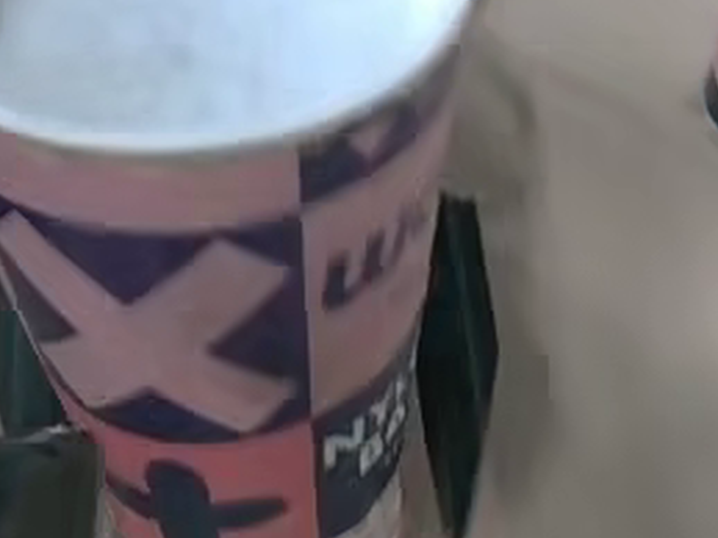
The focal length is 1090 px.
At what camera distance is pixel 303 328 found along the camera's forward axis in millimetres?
136

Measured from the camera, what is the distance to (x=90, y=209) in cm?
11.8

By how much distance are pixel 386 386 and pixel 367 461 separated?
0.016m

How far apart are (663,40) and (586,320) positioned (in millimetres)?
108

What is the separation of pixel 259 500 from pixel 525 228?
0.449 feet

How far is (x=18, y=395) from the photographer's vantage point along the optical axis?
0.628ft

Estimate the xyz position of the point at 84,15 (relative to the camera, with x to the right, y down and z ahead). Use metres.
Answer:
(-0.033, -0.030, 0.134)

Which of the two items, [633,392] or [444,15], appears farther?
[633,392]

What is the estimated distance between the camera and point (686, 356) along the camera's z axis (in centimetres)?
25.1

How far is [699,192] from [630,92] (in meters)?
0.040

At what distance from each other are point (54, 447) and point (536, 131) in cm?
23.0

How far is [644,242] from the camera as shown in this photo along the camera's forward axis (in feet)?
0.899

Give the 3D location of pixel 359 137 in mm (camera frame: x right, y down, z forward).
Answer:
(0, -14, 116)

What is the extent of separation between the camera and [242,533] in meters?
0.167

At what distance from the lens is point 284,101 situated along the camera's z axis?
124mm

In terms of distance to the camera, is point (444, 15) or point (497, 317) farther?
point (497, 317)

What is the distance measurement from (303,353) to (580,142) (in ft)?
0.579

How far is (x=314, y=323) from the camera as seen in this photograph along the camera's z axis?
136 millimetres

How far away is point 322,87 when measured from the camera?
0.411ft

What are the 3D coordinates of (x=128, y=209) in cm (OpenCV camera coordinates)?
(-2.4, -0.6, 11.7)
